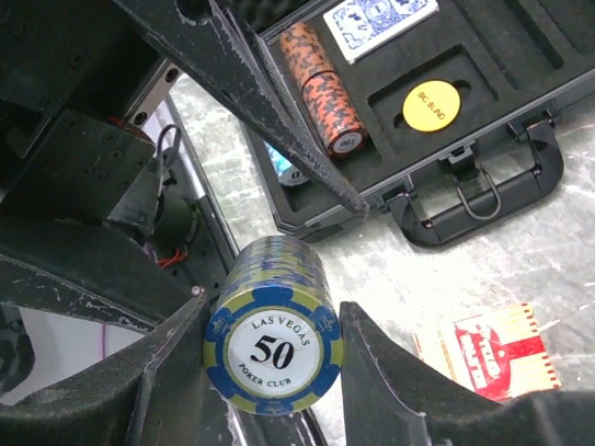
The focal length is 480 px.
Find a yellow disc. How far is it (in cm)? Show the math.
Pixel: (431, 103)
Opposite edges: (411, 126), (452, 85)
Size in the image = sqrt((452 - 411)^2 + (126 - 85)^2) = 58 px
True size: about 4.9 cm
Distance = focal length * true size / size in the image = 480 * 4.9 / 58 = 40.6 cm
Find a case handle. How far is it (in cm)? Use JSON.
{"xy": [528, 186], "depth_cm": 38.4}
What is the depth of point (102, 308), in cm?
14.6
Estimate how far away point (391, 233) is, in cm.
44.1
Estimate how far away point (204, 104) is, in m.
0.58
